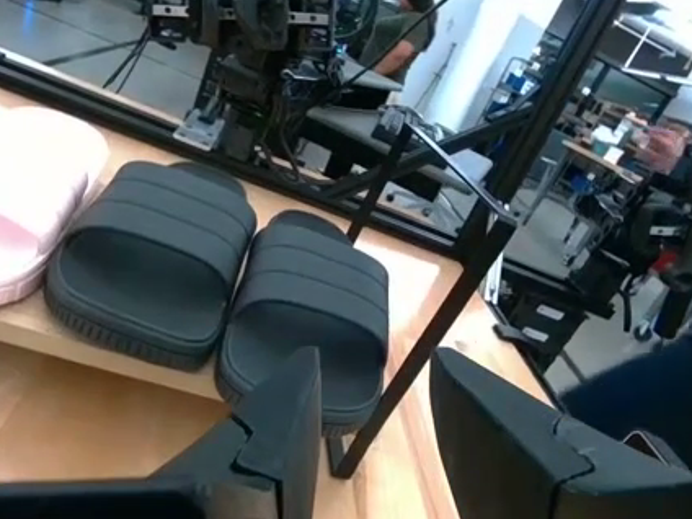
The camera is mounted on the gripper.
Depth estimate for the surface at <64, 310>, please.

Its depth is about 24.4 centimeters.

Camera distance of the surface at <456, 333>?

The depth is 55.7 centimeters.

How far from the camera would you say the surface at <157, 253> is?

27.1 centimeters or so.

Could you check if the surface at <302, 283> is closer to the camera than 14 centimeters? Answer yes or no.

no

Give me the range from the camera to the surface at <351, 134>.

103.5 centimeters, roughly.

